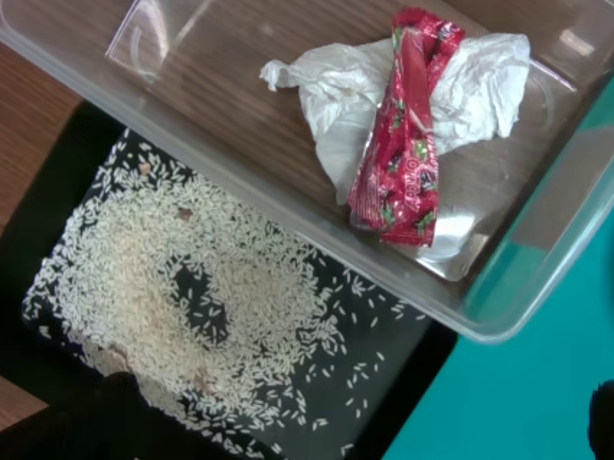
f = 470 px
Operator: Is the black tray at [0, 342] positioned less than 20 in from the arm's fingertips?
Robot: yes
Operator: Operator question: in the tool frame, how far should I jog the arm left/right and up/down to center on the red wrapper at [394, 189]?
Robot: right 0.6 in, then down 0.9 in
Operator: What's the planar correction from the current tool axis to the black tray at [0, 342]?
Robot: left 9.6 in, then down 5.0 in
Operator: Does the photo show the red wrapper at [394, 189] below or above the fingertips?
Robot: above
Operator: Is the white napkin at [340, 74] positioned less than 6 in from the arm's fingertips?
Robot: no
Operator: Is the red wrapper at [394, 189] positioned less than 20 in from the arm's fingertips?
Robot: yes
